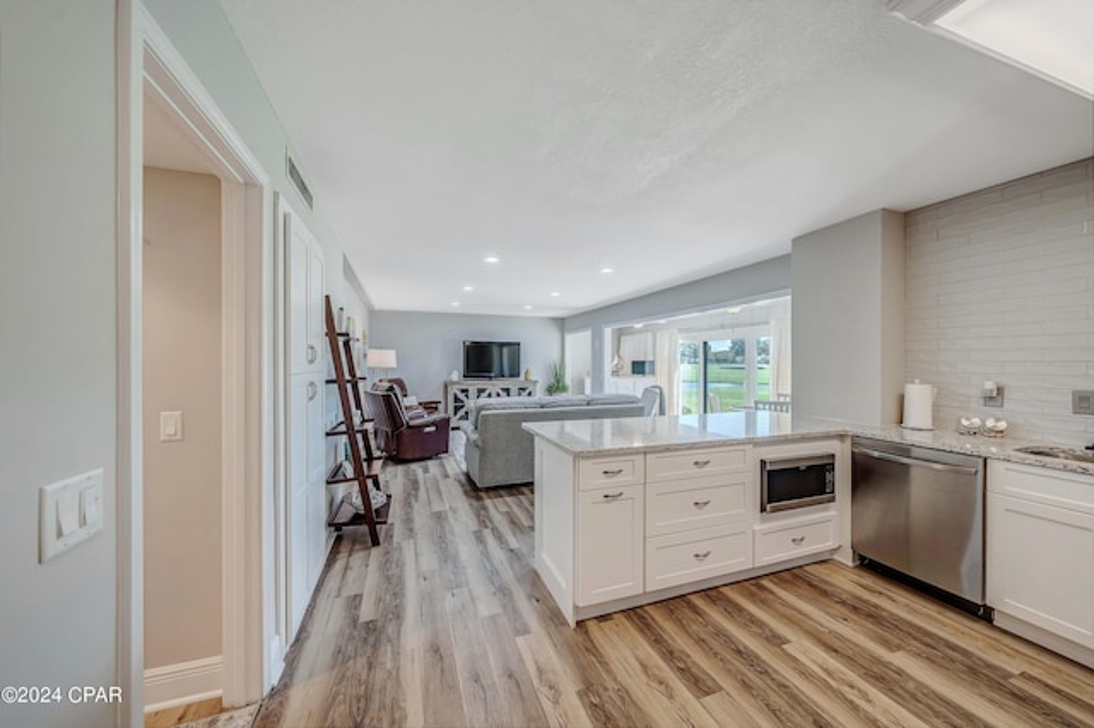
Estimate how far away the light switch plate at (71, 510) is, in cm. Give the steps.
Opposite edges: (102, 469), (40, 563)
True span: about 18.3 cm
Span in the image = sqrt((102 - 40)^2 + (563 - 469)^2) = 113 px
Focal length: about 410 px
Distance = focal length * true span / span in the image = 410 * 18.3 / 113 = 66.4 cm
